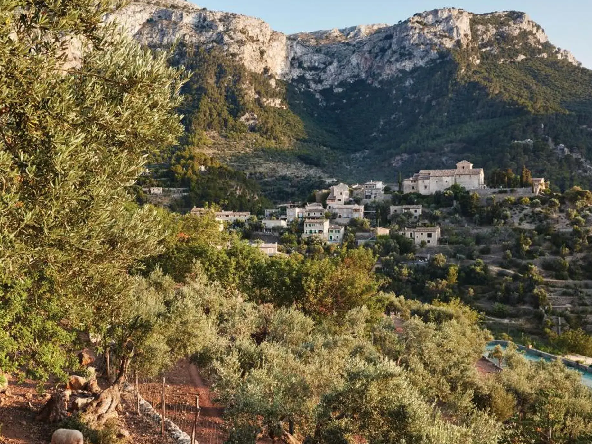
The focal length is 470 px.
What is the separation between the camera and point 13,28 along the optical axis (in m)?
6.66

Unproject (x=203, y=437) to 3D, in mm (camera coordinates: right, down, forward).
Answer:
(-3848, 8827, 19008)

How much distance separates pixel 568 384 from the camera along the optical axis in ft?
93.7

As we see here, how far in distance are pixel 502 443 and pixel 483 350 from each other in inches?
1364

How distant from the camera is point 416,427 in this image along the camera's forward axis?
12844 millimetres

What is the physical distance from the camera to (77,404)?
1525cm

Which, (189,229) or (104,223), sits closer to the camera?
(104,223)

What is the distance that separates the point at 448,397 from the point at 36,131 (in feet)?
73.1

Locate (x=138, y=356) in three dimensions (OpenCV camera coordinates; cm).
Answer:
(-655, 556, 1878)

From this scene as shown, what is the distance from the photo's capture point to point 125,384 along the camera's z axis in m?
22.0

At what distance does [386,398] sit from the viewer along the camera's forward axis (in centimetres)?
1334

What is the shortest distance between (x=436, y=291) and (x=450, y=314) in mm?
21667

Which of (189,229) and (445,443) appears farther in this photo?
(189,229)

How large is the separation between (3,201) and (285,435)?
34.9ft

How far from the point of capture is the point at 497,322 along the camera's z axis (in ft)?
213

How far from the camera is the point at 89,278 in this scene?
28.9ft

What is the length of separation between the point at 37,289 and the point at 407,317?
43058mm

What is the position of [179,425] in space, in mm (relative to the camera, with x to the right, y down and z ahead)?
(-5038, 8683, 19636)

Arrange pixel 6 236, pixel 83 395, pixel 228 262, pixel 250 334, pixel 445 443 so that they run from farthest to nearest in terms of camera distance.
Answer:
pixel 228 262 > pixel 250 334 > pixel 83 395 > pixel 445 443 > pixel 6 236

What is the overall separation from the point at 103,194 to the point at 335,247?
68.2 meters

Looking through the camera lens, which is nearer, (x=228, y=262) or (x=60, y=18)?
(x=60, y=18)

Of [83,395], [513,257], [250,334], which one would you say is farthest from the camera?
[513,257]

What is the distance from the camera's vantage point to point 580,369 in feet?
154
